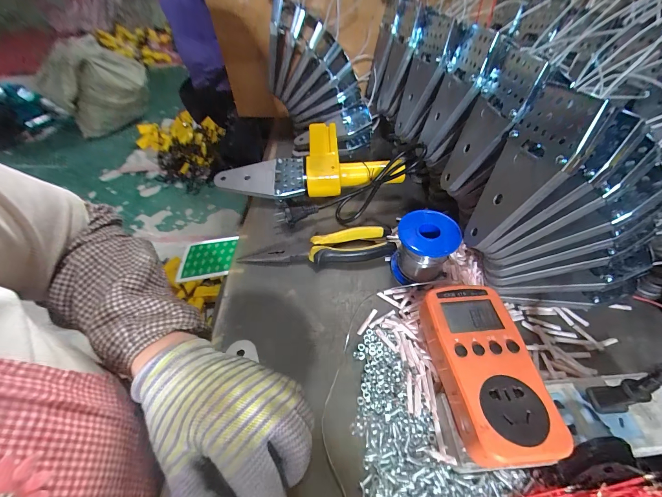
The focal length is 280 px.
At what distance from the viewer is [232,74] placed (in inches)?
22.54

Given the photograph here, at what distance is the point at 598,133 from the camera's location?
0.179 metres

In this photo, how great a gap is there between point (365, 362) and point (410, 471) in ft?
0.283

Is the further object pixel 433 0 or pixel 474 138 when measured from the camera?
pixel 433 0

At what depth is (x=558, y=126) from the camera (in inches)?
7.76

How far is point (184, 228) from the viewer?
1.604 m

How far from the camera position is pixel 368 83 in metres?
0.488

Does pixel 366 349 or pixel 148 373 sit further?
pixel 366 349

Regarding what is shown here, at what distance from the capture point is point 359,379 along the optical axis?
0.259m

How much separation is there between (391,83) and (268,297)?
0.344 meters

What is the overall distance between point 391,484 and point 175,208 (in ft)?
6.215

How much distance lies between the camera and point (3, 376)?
0.145 m

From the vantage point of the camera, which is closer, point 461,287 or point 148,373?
point 148,373

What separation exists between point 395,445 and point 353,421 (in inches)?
1.45

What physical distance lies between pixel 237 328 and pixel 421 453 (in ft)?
0.646

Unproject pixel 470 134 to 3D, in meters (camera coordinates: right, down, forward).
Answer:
(0.142, -0.116, 0.284)

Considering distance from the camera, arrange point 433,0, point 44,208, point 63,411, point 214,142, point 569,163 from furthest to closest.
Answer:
point 214,142, point 433,0, point 44,208, point 569,163, point 63,411

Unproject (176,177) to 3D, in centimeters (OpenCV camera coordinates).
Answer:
(-109.5, -50.1, 197.8)

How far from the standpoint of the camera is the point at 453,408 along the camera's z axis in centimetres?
20.3

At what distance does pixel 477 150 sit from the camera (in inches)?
10.79

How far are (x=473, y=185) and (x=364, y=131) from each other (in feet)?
0.725

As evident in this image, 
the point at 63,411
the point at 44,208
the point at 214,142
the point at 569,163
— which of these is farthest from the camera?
the point at 214,142

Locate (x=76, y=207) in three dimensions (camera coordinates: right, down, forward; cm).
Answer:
(-25.0, -4.0, 27.3)
